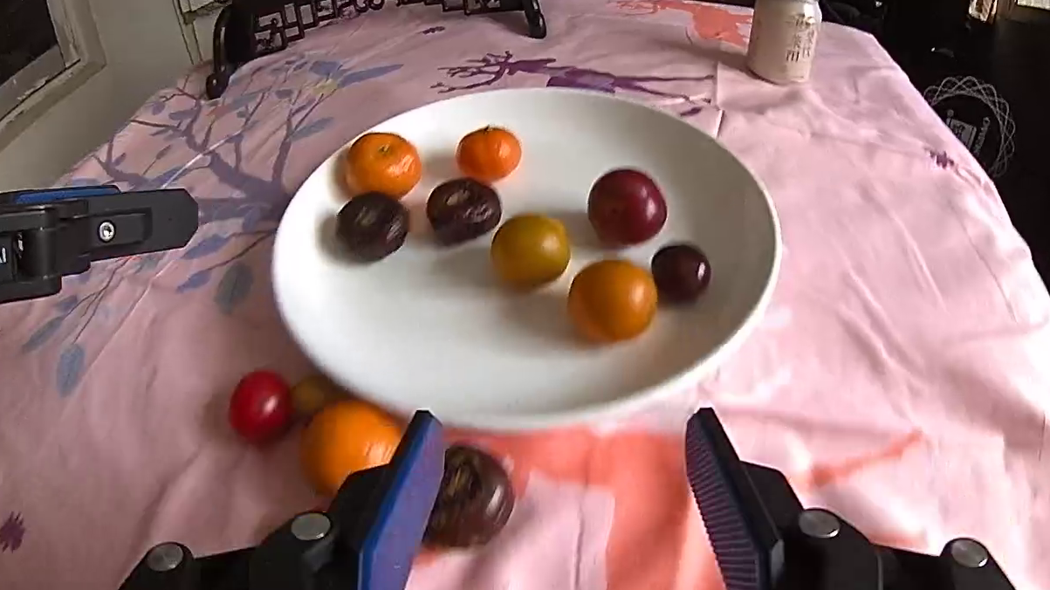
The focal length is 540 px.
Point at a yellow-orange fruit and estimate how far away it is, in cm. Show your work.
Pixel: (530, 250)
Endpoints: (493, 263), (568, 238)
Apparent span = sqrt((568 - 493)**2 + (263 - 238)**2) = 79 px
Physical span ~ 3.6 cm
Depth = focal length * physical span / apparent span = 540 * 3.6 / 79 = 24.6 cm
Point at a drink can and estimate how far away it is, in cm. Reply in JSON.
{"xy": [785, 32], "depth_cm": 41.8}
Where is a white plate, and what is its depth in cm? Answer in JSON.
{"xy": [419, 353], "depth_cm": 23.2}
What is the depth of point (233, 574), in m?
0.066
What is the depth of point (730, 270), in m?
0.249
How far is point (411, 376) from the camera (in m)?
0.222
